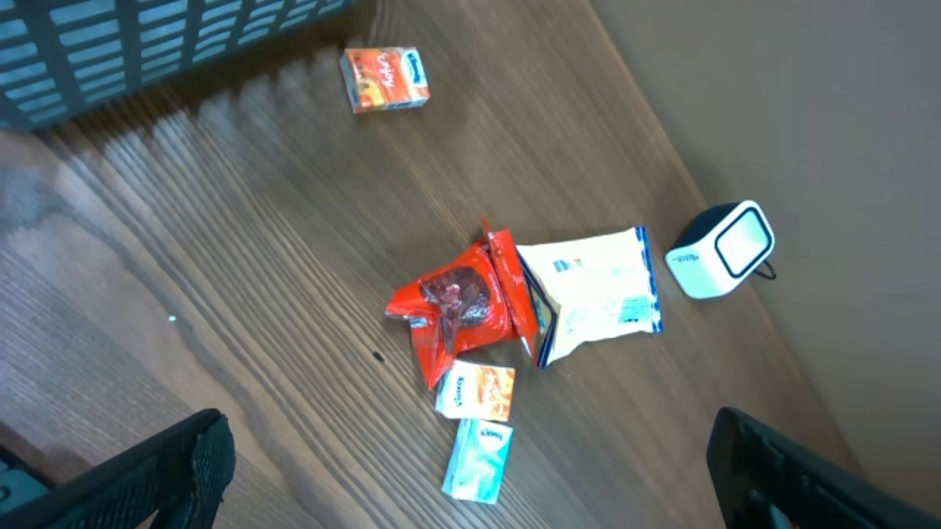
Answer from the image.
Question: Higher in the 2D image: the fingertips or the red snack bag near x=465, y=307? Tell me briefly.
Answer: In the 2D image, the red snack bag near x=465, y=307 appears higher than the fingertips.

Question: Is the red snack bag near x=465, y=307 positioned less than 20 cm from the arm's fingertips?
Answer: No

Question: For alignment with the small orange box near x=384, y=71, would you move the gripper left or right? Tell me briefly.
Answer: Hmm, left.

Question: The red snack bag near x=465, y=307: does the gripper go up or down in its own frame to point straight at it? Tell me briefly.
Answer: You'd move down.

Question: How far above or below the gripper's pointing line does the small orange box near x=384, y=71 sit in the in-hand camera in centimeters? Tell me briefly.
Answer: Looks like 4.0 cm up.

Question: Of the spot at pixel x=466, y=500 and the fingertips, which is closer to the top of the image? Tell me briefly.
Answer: The fingertips are nearer the top of the image than the spot at pixel x=466, y=500.

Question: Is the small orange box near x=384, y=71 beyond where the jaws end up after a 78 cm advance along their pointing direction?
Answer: No

